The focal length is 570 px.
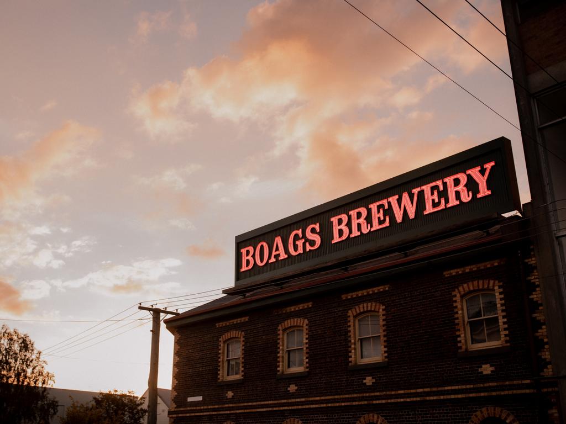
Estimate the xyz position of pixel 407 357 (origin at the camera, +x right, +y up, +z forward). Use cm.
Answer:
(406, -474, 1862)

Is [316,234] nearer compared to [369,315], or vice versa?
[369,315]

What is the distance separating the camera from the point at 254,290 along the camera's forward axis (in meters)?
26.4

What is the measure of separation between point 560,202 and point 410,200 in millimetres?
6102

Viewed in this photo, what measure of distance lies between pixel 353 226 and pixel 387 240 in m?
1.94

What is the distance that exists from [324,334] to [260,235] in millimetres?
7329

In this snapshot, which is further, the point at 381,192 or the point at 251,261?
the point at 251,261

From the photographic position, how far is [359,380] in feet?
64.5

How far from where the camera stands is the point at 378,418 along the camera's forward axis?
61.3 ft

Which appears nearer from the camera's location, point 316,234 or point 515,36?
point 515,36

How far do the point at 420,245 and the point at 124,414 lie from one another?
28943mm

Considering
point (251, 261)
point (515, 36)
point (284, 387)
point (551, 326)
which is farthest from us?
point (251, 261)

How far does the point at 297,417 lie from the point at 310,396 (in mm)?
980

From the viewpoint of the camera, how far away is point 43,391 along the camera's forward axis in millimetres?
55625

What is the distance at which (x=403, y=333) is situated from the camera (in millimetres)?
19000

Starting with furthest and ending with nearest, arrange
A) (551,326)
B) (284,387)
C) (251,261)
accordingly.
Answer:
(251,261) > (284,387) > (551,326)

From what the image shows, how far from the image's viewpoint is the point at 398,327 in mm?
19203

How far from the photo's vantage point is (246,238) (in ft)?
91.7

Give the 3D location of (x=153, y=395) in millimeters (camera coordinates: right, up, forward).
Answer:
(-5342, -7574, 23594)

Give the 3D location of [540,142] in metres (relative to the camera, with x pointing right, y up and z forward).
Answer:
(7.66, 2.06, 17.02)

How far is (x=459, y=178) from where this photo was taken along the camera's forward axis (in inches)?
792

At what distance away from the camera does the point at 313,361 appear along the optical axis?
21438mm

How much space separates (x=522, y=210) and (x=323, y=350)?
862 centimetres
